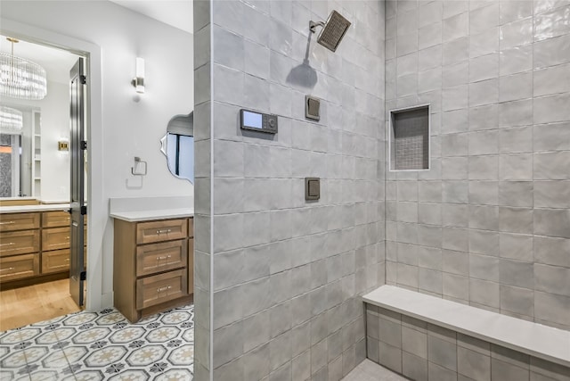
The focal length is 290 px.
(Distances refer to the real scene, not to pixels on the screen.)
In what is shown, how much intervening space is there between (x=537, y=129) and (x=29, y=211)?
4678 mm

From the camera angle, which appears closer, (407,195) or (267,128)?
(267,128)

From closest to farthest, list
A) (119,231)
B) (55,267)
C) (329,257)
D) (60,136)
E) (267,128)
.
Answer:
(267,128) → (329,257) → (119,231) → (55,267) → (60,136)

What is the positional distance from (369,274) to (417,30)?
1763 millimetres

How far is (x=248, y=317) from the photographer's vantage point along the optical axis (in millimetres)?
1249

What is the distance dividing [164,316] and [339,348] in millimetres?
1615

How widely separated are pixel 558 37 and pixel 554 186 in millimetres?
803

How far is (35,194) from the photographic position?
4.02 meters

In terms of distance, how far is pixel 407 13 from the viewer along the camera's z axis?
82.4 inches

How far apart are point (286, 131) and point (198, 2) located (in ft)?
2.08

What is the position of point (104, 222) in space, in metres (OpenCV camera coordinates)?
(-1.69, 0.30, 2.69)

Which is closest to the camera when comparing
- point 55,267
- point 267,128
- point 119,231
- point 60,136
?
point 267,128

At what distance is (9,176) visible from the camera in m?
3.91

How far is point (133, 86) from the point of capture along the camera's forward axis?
9.41 feet

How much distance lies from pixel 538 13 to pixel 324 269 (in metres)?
1.87

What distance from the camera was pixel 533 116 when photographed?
1.62 meters

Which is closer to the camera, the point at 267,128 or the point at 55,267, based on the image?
the point at 267,128

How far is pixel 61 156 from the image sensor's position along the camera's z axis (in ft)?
13.6

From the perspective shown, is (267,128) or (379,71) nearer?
(267,128)

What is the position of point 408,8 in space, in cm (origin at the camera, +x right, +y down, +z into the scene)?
(90, -132, 209)

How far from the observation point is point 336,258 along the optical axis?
173cm

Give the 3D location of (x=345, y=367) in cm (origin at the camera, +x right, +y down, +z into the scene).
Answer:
(38, 111, 181)

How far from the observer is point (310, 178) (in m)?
1.53
